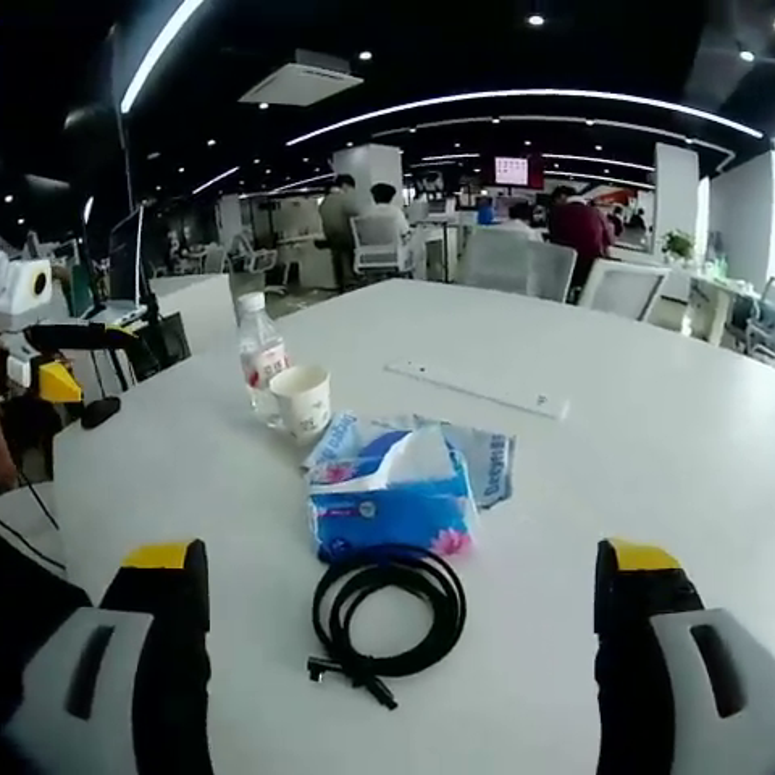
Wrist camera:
**Question:** If the long white power strip were exchanged with the bottle at (262, 347), would the long white power strip have to travel rightward in the camera's view?
**Answer:** no

**Question:** If a laser dot intended for the bottle at (262, 347) fell on the long white power strip, would the dot be off to the left or right of where it should be?
**Answer:** right

